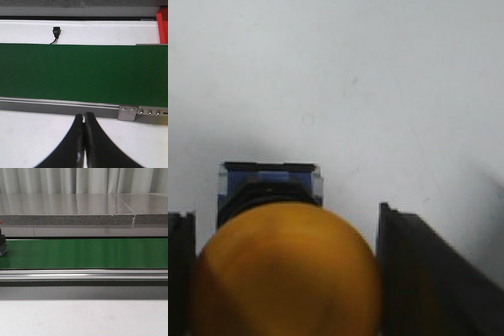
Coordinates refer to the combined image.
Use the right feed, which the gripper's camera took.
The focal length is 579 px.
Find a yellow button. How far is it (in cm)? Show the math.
Location: (287, 302)
Opposite edges: (189, 302), (381, 302)
Span in pixels = 381 - 189 = 192 px
Physical span ~ 3.7 cm
Distance = focal length * physical span / span in pixels = 579 * 3.7 / 192 = 11.2 cm
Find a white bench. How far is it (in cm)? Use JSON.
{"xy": [296, 2], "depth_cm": 23.9}
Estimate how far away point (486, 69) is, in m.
0.25
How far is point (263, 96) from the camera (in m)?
0.24
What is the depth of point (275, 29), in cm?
23.8
